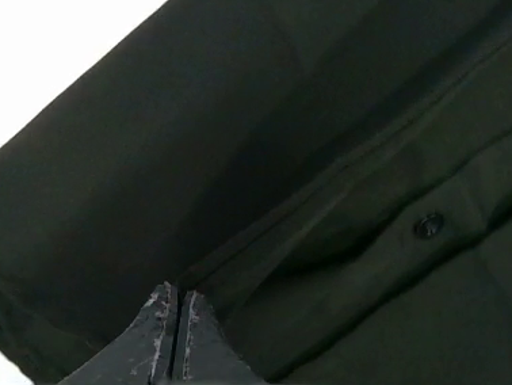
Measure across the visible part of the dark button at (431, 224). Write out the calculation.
True size: about 1.4 cm
Edge pixels: (415, 235), (443, 217)
Apparent size = sqrt((443 - 415)^2 + (235 - 217)^2) = 33 px
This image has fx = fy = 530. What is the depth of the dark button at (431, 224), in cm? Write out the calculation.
Distance from the camera = focal length * true size / apparent size = 530 * 1.4 / 33 = 22.5 cm
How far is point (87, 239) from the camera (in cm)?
20.6
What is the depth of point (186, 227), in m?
0.21
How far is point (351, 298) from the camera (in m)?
0.22
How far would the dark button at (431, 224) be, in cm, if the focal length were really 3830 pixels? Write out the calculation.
Distance from the camera = focal length * true size / apparent size = 3830 * 1.4 / 33 = 162.5 cm
